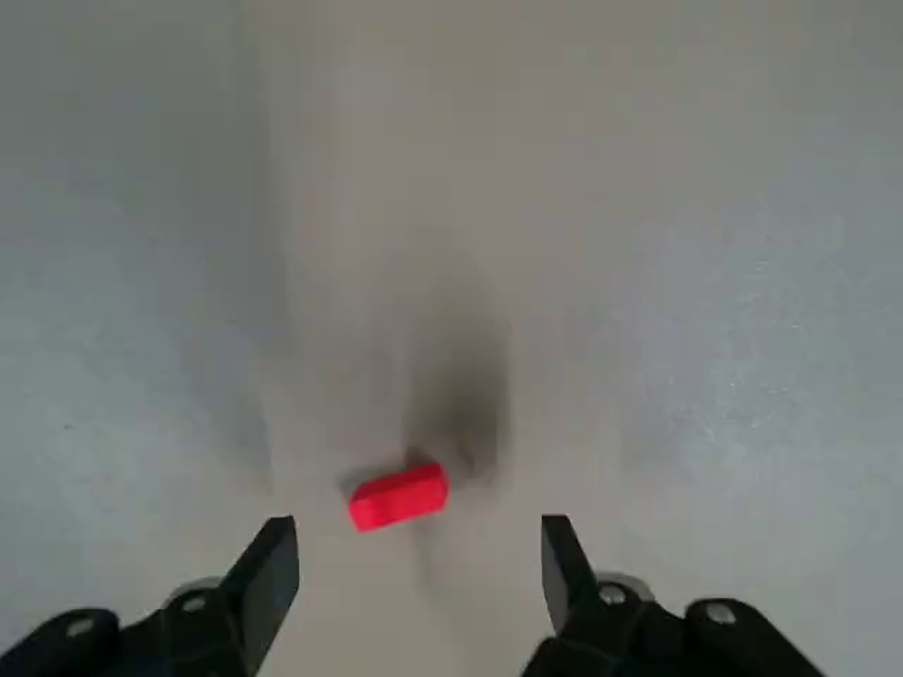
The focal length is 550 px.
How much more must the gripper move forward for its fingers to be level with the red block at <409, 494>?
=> 22 millimeters
